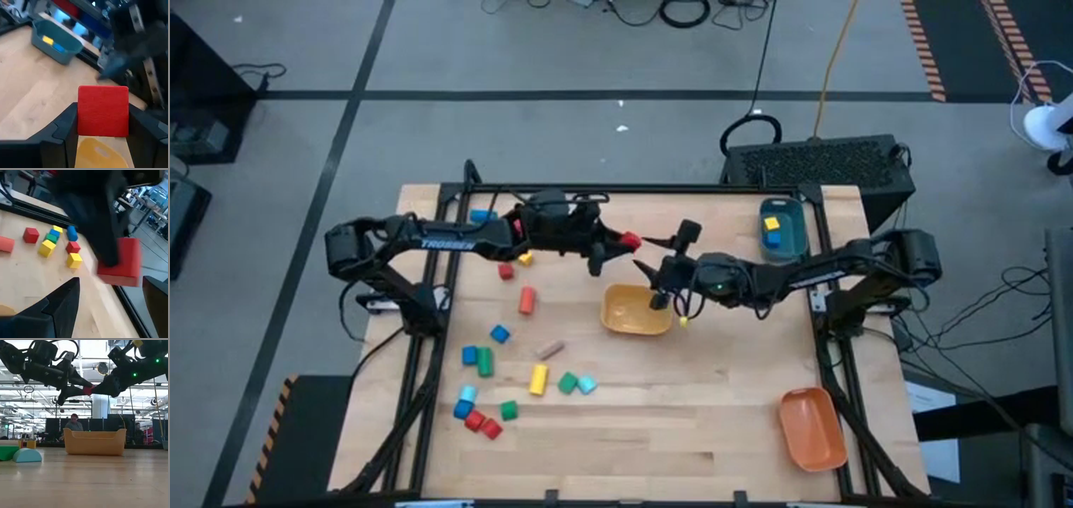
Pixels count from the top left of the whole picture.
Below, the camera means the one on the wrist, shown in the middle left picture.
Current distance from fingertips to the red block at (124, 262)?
1.8 centimetres
